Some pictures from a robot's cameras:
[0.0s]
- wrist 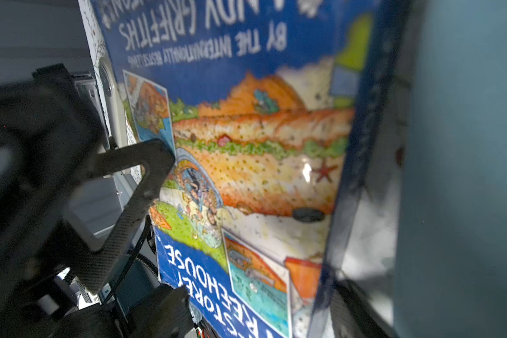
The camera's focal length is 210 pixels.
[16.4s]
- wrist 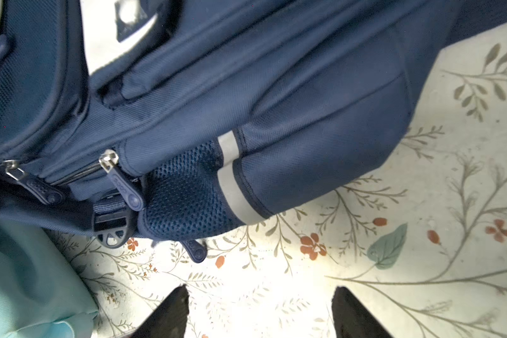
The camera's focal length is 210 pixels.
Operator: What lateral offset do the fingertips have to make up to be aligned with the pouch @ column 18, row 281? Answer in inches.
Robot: 8.2 inches to the left
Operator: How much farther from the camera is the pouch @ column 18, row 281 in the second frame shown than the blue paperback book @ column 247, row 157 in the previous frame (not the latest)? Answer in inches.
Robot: 4.4 inches
